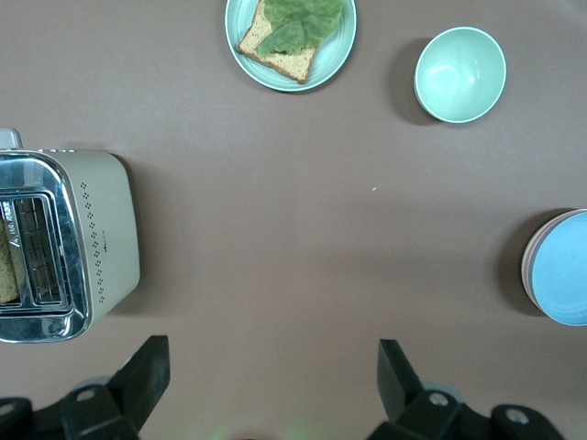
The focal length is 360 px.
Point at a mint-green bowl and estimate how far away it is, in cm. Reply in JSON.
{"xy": [459, 78], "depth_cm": 55.9}
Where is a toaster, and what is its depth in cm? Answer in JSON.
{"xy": [70, 243], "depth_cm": 44.1}
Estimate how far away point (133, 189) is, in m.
0.603
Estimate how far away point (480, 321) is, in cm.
65.2
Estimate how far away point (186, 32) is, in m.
0.556
